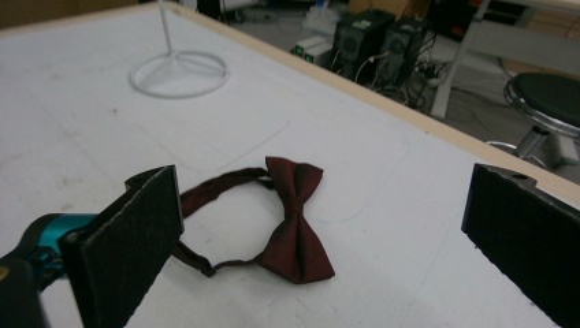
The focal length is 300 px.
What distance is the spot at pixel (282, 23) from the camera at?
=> ~240.6 cm.
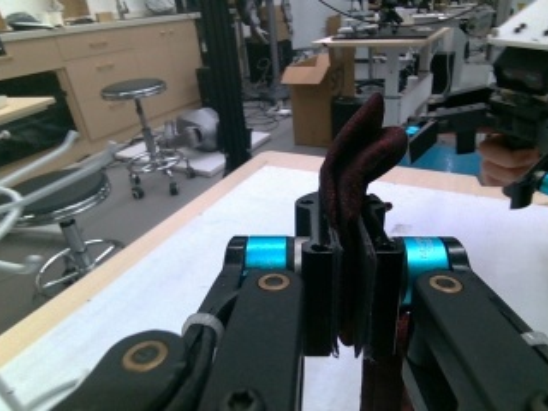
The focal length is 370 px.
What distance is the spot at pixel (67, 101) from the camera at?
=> ~263.1 cm.
